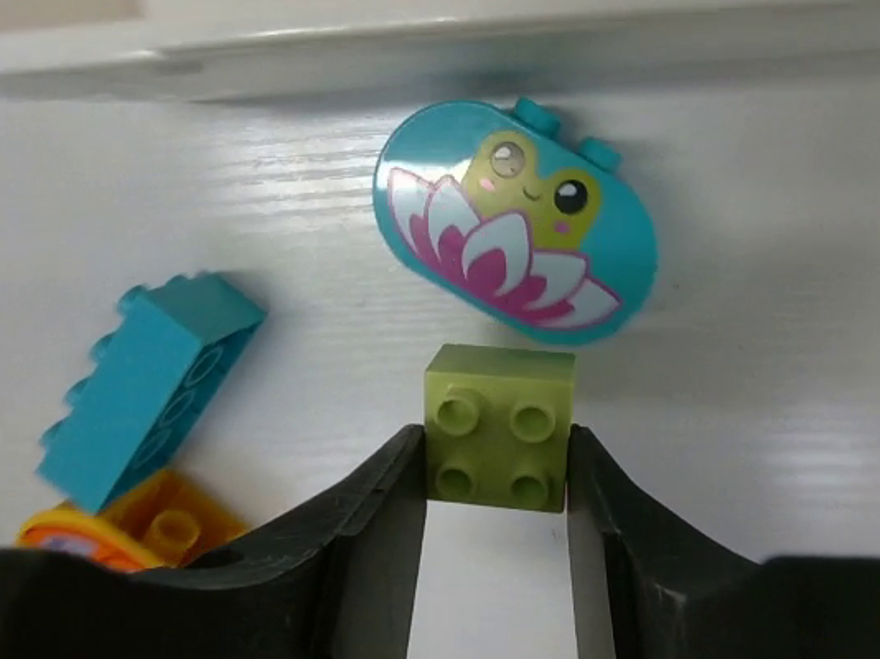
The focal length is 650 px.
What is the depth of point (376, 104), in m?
0.159
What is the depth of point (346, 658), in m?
0.079
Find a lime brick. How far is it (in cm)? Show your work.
Position in the image: (498, 404)
Edges: (489, 505), (502, 349)
Size in pixels = sqrt((502 - 489)^2 + (505 - 349)^2) = 157 px
True size ≈ 3.5 cm
Depth = focal length * true size / size in pixels = 650 * 3.5 / 157 = 14.5 cm
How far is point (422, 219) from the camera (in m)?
0.135
